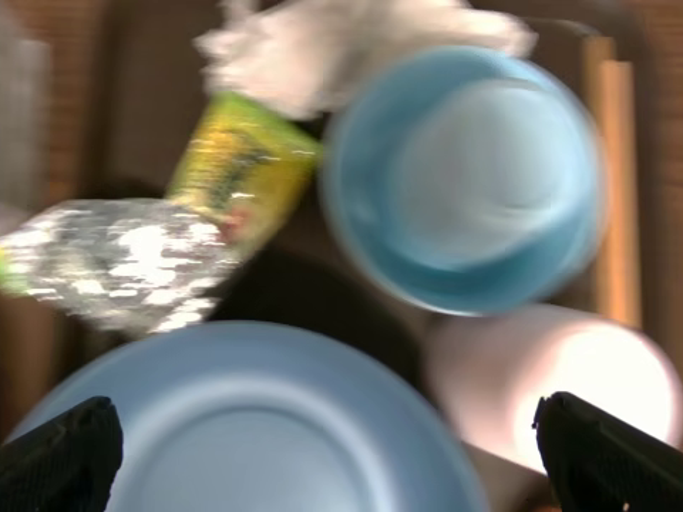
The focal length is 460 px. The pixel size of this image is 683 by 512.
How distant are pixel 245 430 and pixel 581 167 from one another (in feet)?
0.60

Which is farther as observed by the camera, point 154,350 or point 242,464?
point 242,464

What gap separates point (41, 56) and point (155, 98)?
66 mm

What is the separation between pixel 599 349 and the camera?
15.7 centimetres

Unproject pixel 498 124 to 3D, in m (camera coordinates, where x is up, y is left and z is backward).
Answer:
(0.045, -0.053, -0.159)

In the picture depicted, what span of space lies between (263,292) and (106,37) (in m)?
0.16

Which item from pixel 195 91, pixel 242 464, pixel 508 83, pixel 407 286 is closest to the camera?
pixel 508 83

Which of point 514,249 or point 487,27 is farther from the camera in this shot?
point 487,27

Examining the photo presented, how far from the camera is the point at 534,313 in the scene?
7.08 inches

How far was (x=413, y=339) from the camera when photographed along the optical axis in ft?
0.78

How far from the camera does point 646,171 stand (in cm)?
26.0

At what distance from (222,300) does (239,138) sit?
0.266ft

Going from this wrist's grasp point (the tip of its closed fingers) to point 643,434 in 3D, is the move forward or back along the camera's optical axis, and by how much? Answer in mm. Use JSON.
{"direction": "back", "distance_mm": 20}

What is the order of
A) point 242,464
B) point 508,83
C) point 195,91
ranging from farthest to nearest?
point 195,91 > point 242,464 > point 508,83

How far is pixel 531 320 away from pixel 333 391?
102 millimetres

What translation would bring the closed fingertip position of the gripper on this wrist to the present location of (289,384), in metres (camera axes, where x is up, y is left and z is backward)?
(-0.030, 0.022, -0.133)

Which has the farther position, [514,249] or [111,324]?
[111,324]

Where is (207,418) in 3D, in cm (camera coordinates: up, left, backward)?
(-7.9, 6.6, -22.2)

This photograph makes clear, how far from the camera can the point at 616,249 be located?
9.83 inches

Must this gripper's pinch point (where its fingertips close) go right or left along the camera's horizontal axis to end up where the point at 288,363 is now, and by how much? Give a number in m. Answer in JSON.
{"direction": "left", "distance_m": 0.022}

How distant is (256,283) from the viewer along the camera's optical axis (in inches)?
9.18

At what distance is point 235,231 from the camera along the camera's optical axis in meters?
0.23

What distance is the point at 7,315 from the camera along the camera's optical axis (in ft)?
0.72

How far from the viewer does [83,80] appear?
0.24 meters

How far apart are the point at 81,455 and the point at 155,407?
0.489ft

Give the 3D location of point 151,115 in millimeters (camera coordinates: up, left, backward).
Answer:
(74, 100, -239)

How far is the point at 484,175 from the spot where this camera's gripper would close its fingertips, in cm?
10.3
